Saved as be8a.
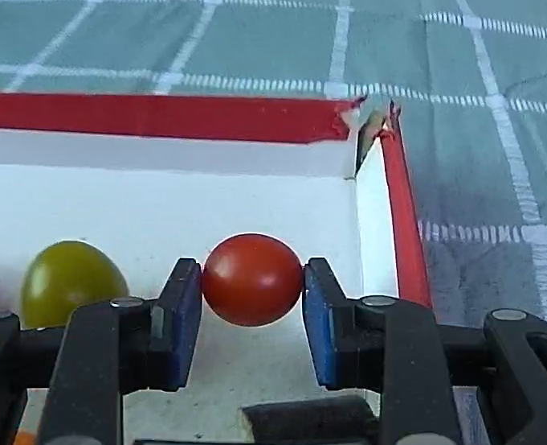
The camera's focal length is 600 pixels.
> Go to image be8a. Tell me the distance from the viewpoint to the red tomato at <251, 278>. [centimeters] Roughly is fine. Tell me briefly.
I'd estimate 14 centimeters.
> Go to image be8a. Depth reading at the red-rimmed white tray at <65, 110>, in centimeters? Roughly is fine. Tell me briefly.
Roughly 25 centimeters from the viewpoint.
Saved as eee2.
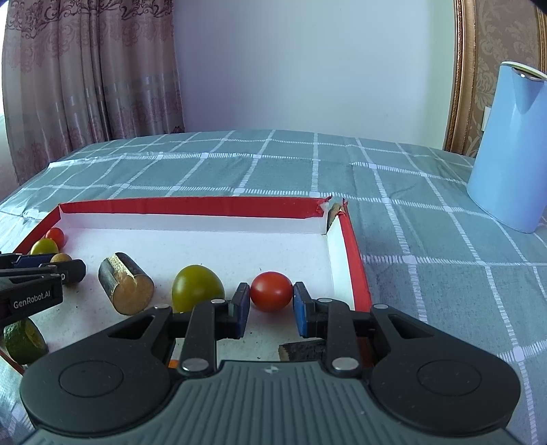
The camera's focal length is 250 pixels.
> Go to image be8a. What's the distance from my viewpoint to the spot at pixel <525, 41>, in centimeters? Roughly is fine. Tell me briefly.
Depth: 38 centimeters.
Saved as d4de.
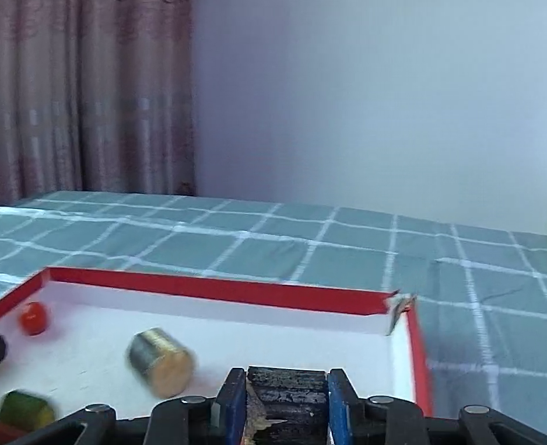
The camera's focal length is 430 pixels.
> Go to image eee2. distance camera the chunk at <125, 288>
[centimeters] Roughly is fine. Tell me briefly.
Depth: 15 centimeters.
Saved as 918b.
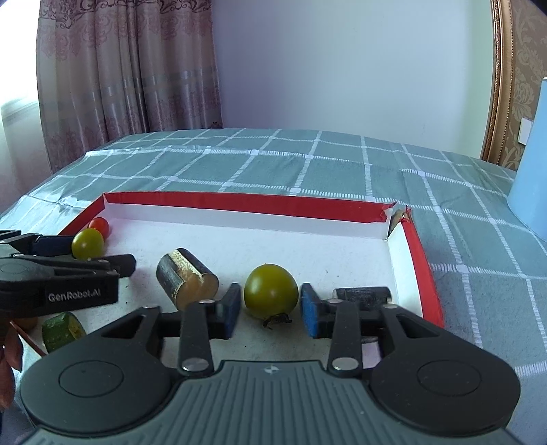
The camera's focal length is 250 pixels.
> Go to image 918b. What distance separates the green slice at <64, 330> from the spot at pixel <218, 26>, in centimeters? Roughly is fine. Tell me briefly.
Roughly 140 centimeters.
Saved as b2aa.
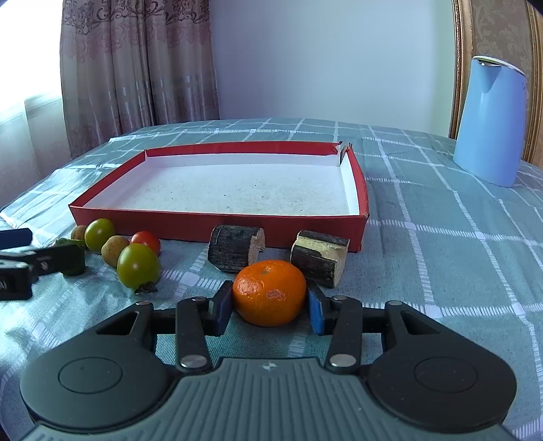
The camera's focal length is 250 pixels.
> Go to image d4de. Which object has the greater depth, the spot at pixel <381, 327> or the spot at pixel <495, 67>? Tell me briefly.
It's the spot at pixel <495, 67>.
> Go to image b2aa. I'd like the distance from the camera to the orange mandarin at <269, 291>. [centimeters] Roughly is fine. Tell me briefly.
Approximately 12 centimeters.
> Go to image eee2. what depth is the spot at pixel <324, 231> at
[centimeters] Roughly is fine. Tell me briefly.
Close to 23 centimeters.
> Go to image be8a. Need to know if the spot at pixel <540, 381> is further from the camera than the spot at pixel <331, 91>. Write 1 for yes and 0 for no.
0
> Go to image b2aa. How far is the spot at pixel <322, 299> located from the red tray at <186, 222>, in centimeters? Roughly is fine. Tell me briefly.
approx 15 centimeters
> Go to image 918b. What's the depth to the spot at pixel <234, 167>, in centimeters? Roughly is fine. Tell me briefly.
Depth: 38 centimeters.
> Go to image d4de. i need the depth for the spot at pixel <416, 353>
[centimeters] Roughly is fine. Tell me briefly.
Roughly 26 centimeters from the viewpoint.
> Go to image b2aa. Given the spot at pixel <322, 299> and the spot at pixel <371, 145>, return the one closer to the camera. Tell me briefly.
The spot at pixel <322, 299>, by the look of it.
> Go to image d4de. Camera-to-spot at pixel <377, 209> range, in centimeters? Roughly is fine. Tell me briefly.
122 centimeters.
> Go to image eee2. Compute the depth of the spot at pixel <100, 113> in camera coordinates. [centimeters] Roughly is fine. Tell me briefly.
Depth: 80 centimeters.
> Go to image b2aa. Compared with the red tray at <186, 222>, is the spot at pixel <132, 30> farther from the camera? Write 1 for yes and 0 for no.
1
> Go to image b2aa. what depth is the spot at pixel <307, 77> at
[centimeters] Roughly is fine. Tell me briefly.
That's 107 centimeters.
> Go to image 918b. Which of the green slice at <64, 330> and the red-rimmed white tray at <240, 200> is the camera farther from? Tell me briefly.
The more distant is the red-rimmed white tray.
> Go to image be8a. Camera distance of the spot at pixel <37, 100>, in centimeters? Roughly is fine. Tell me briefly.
It's roughly 25 centimeters from the lens.
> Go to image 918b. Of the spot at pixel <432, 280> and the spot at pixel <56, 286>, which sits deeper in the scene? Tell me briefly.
It's the spot at pixel <432, 280>.
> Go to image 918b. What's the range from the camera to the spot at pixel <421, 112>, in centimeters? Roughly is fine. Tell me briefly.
Approximately 79 centimeters.
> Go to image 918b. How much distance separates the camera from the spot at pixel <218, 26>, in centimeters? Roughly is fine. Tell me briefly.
Close to 98 centimeters.
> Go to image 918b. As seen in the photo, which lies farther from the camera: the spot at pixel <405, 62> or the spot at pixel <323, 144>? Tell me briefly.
That would be the spot at pixel <405, 62>.
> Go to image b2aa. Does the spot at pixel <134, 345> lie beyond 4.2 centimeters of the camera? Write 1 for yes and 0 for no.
1
